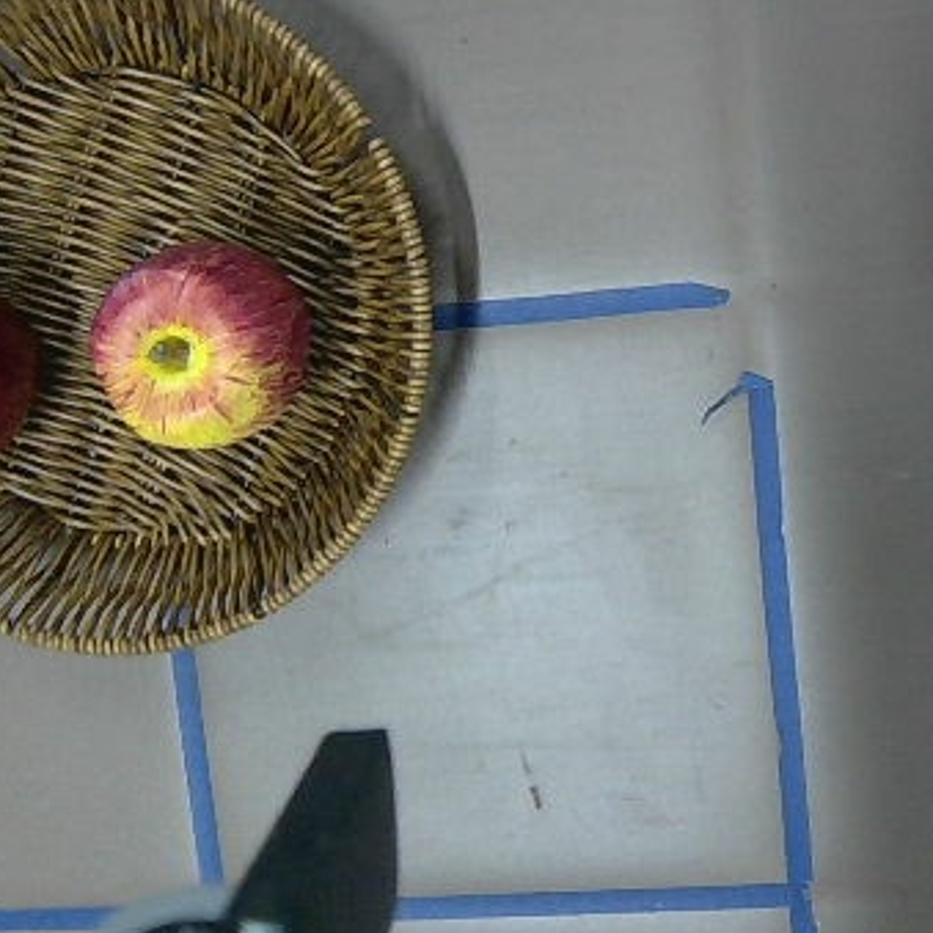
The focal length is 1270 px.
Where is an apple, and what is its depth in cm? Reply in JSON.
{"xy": [199, 328], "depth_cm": 41.7}
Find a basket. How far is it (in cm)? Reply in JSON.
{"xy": [53, 116], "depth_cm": 47.7}
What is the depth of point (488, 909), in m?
0.50
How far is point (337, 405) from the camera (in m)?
0.48
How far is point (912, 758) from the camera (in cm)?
48.2
